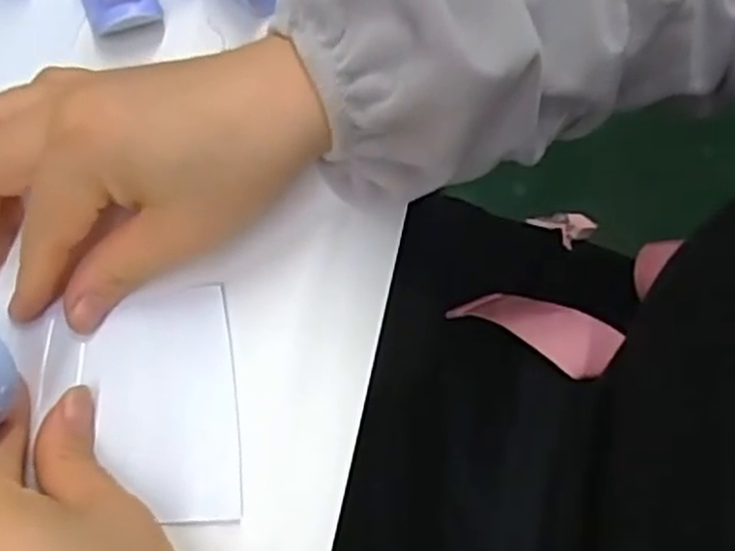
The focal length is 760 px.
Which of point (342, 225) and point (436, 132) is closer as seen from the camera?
point (436, 132)

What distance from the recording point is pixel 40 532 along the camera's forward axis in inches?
7.52

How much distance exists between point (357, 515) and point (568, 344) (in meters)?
0.143

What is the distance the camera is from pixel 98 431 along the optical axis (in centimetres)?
26.0

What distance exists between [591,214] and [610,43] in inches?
10.57

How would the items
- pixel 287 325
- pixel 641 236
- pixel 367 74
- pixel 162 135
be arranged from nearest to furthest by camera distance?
pixel 162 135, pixel 367 74, pixel 287 325, pixel 641 236

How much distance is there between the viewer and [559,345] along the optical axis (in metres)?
0.377

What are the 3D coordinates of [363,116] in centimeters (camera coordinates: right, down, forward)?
(-0.2, -5.2, 25.4)

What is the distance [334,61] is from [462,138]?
0.049 m

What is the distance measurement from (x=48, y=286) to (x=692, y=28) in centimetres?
25.2

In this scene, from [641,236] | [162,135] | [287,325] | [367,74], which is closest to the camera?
[162,135]

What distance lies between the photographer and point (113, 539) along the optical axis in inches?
7.98

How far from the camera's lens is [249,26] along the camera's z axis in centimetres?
33.4

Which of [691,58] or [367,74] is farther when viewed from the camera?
[691,58]

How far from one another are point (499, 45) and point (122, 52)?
0.543 ft

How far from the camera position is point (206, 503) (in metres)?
0.253

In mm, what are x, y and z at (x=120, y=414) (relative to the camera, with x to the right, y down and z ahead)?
(-89, 50, 264)

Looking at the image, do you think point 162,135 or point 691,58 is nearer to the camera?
point 162,135

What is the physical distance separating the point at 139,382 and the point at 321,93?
0.121 metres

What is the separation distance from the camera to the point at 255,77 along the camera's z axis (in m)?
0.254

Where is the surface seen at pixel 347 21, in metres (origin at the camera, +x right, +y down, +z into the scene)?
(-0.007, -0.080, 0.247)

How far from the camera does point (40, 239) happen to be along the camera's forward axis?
0.244m

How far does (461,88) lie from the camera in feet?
0.796
